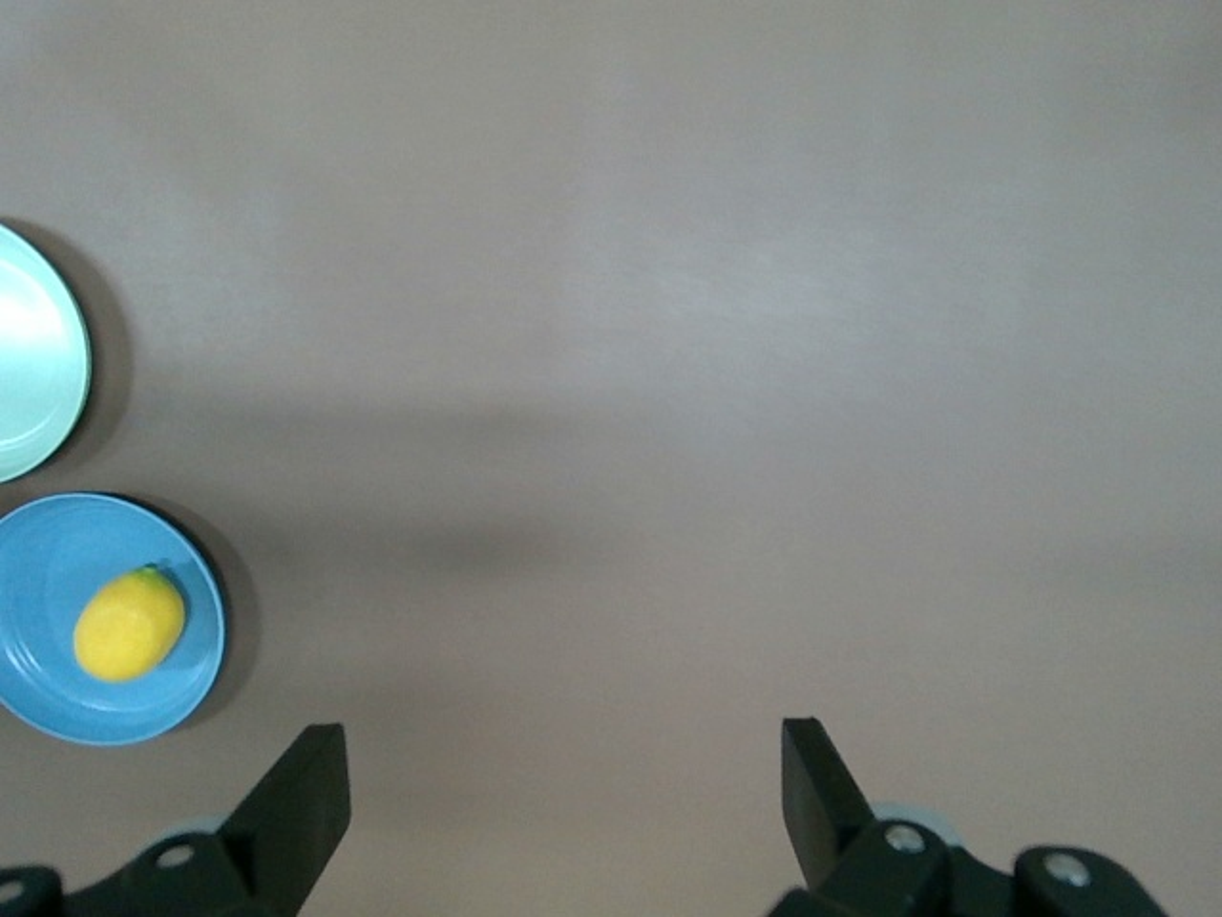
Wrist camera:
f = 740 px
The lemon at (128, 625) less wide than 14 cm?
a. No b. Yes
b
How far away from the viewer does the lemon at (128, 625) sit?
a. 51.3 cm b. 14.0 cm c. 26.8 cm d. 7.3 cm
a
